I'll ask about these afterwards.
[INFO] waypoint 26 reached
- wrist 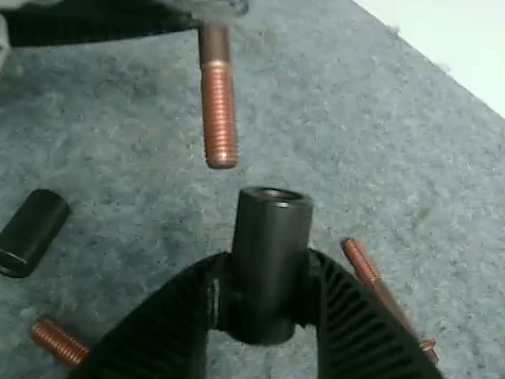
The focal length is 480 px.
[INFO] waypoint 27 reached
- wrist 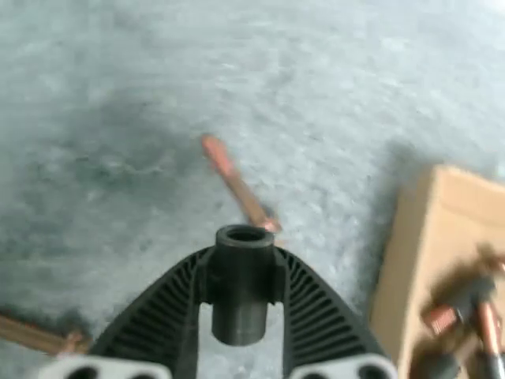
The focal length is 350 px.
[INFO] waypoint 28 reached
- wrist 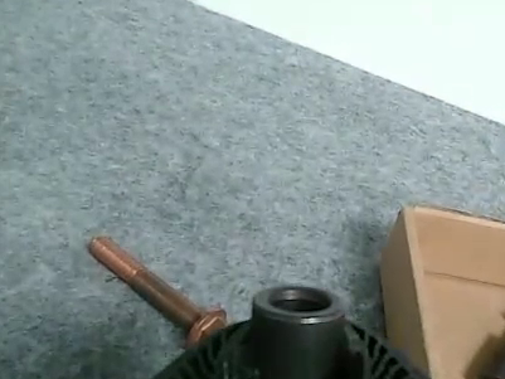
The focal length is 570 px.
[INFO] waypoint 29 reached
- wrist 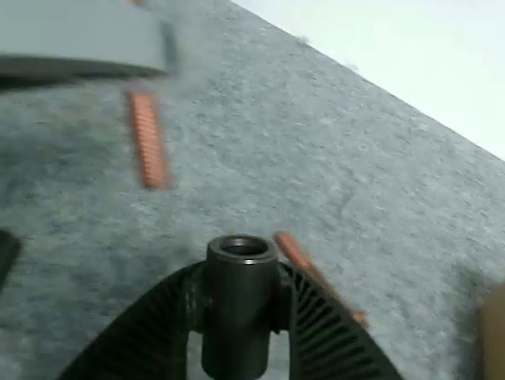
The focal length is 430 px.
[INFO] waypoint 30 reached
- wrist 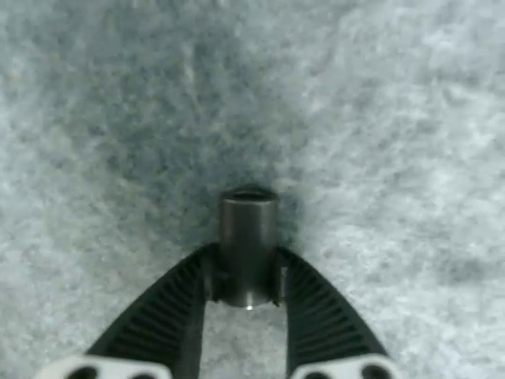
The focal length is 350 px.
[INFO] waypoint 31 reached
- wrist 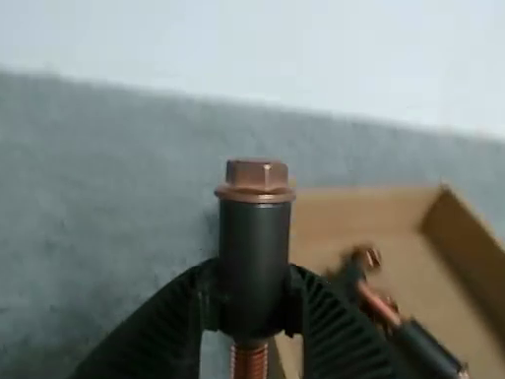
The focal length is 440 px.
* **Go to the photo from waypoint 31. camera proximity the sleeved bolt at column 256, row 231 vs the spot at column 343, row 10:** The sleeved bolt at column 256, row 231.
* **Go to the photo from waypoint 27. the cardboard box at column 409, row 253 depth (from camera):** 0.198 metres.
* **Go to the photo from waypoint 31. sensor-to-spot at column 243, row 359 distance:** 0.119 metres.
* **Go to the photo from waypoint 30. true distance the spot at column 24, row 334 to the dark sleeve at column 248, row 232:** 0.094 metres.
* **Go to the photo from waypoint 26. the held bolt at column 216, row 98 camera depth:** 0.133 metres.
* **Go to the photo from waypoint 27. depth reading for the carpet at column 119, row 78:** 0.217 metres.
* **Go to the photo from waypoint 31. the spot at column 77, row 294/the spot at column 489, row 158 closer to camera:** The spot at column 77, row 294.
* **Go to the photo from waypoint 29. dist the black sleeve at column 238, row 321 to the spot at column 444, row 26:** 0.380 metres.
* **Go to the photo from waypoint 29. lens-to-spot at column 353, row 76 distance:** 0.452 metres.
